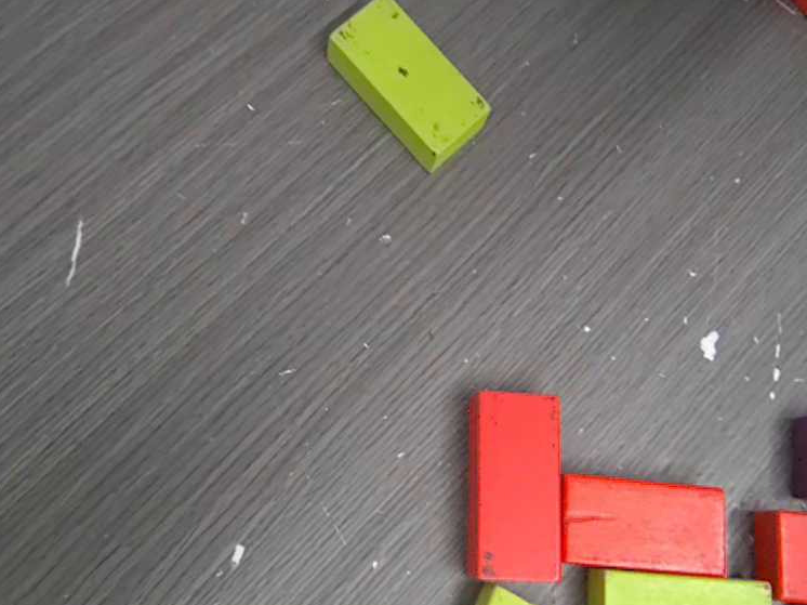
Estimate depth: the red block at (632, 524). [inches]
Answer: 10 inches
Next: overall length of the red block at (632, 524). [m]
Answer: 0.06 meters
